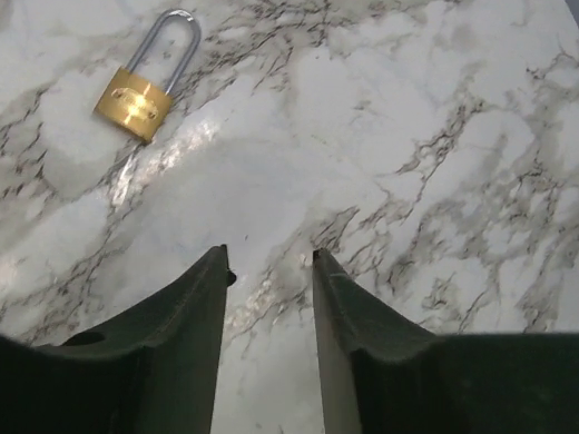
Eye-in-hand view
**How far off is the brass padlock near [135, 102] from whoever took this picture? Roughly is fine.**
Estimated at 21 centimetres.

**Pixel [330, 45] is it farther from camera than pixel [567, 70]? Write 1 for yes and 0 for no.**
0

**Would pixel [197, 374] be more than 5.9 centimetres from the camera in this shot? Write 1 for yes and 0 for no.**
1

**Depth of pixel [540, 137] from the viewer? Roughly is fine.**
Its depth is about 35 centimetres.

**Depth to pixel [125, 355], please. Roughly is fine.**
6 centimetres.

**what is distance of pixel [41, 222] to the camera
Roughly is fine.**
20 centimetres, roughly.

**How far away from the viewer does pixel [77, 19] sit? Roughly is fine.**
Roughly 21 centimetres from the viewpoint.

